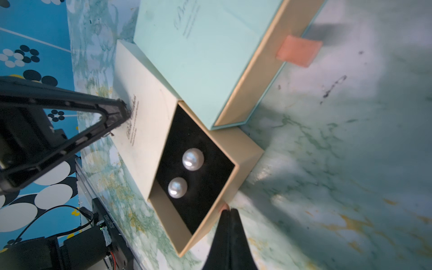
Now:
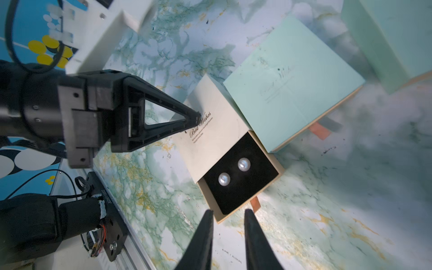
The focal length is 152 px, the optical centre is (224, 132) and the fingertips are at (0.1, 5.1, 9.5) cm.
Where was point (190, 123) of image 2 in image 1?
[111, 120]
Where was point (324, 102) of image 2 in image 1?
out of view
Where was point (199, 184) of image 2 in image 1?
[152, 201]
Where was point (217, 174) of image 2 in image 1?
[167, 183]
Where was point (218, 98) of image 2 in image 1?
[136, 67]
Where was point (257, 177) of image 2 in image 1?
[218, 174]
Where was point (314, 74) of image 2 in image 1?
out of view
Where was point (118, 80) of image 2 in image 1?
out of view
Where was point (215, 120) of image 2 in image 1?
[141, 104]
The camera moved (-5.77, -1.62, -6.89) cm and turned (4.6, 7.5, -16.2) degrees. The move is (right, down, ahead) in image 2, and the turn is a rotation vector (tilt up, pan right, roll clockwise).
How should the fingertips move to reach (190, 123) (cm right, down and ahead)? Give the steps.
Same point in image 1: (111, 120)
Lens distortion: small
Without the rotation = (111, 120) rotated by (-4.6, -7.5, 16.2) degrees = (86, 94)
Disparity in x = 86 - 190 = -104 px
Pixels from centre = 86 - 224 = -138 px
Depth = (focal length * move right - pixels from centre * move ahead) / disparity = (152 * (-5.77) - (-138) * (-6.89)) / (-104) = (-877.04 - 950.82) / (-104) = -1827.86 / (-104) = 17.6 cm
Right of the camera = (x - centre x) * depth / focal length = (190 - 224) * 17.6 / 152 = -3.9 cm
Down from the camera = (y - centre y) * depth / focal length = (123 - 132) * 17.6 / 152 = -1.0 cm
From the fingertips = (right, down, depth) - fingertips = (-3.9, -1.0, 17.6) - (0.1, 5.1, 9.5) = (-4.0, -6.1, 8.1) cm
If I closed now, would that point be between the fingertips? no
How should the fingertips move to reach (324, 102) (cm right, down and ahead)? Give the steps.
Same point in image 1: out of view, so can't triangulate
Depth: about 12.4 cm
Right of the camera: about 8.2 cm
Down from the camera: about -2.3 cm
From the fingertips = (right, down, depth) - fingertips = (8.2, -2.3, 12.4) - (0.1, 5.1, 9.5) = (8.1, -7.4, 2.9) cm
If I closed now, would that point be between the fingertips? no
